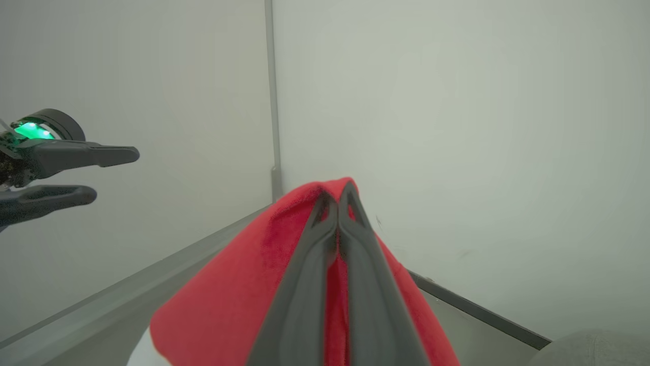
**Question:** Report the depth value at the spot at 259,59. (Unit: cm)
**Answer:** around 84 cm

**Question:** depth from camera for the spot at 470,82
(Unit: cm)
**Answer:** around 56 cm

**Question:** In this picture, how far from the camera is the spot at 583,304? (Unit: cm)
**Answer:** around 53 cm

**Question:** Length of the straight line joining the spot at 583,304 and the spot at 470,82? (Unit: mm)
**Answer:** around 549 mm

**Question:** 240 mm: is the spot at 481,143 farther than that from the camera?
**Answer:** yes

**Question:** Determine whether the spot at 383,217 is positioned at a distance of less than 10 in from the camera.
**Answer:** no

